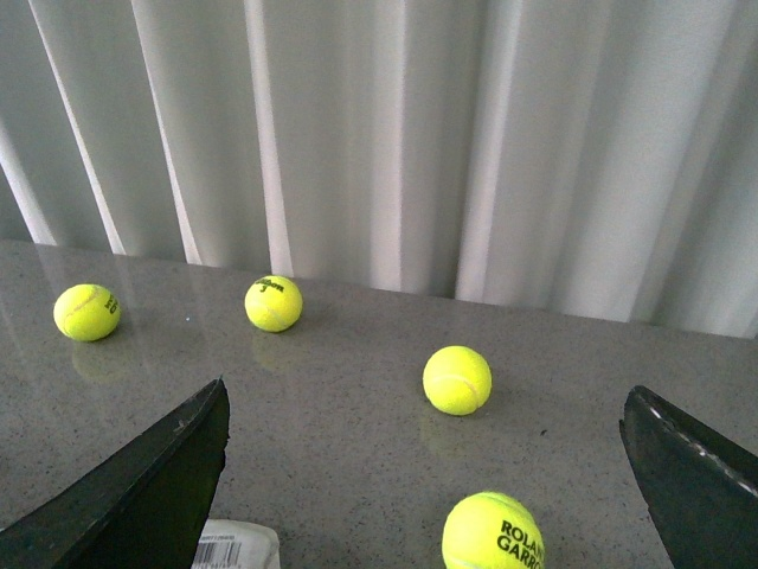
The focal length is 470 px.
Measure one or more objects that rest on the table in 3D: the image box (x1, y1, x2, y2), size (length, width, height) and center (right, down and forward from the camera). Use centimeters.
1. yellow tennis ball: [423, 346, 492, 416]; [6.2, 3.7, 6.5]; [7.5, 10.4, 46.2] cm

